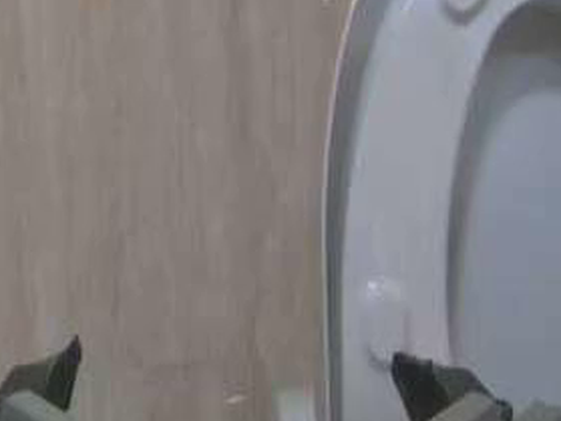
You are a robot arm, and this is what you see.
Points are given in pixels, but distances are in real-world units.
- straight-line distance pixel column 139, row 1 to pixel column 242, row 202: 24 cm.
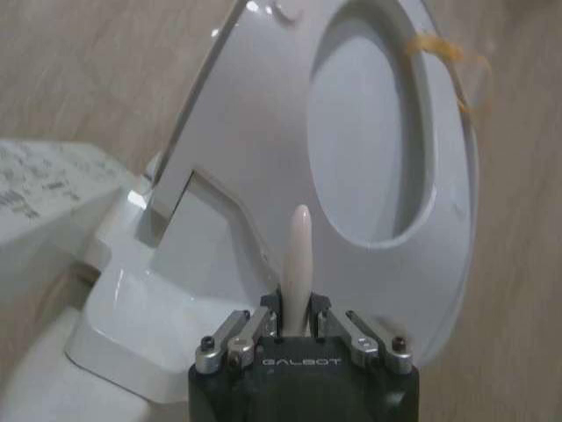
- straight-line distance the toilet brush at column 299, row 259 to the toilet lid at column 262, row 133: 14 cm.
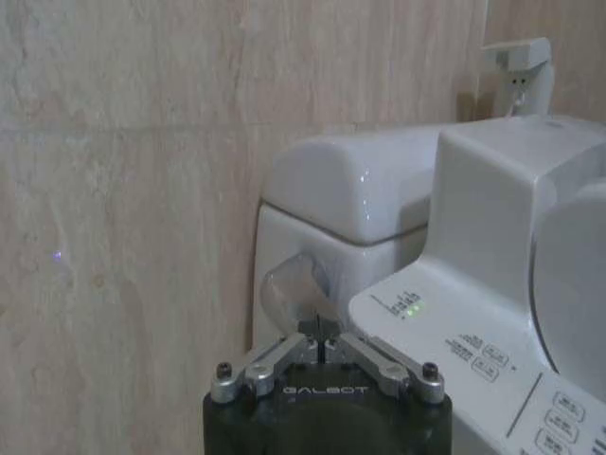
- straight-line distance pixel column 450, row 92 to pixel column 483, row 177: 55 cm.
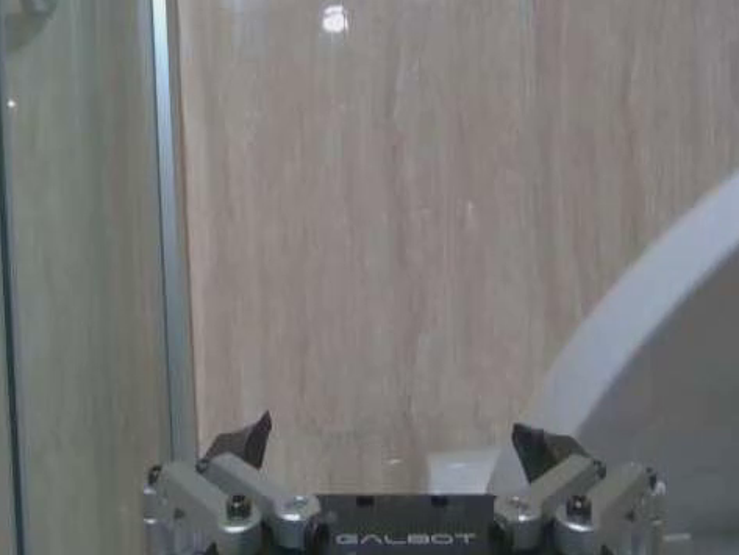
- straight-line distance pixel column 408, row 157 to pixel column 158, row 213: 42 cm.
